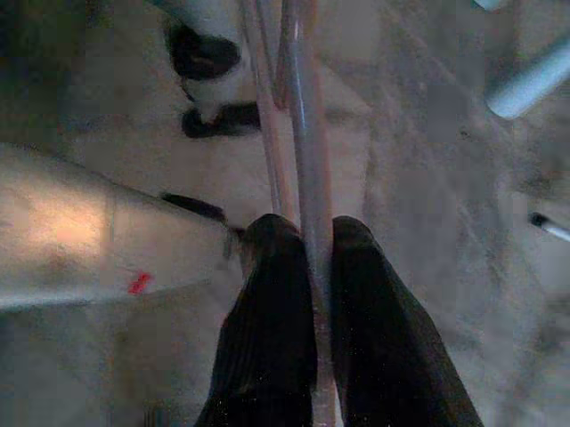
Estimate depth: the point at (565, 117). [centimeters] 78.0 centimeters
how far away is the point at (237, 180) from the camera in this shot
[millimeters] 742 millimeters
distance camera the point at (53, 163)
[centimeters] 20.7 centimeters
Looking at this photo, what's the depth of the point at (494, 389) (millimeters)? 700 millimeters
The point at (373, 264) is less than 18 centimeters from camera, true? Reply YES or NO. YES
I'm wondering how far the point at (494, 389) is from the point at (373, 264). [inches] 32.0 inches
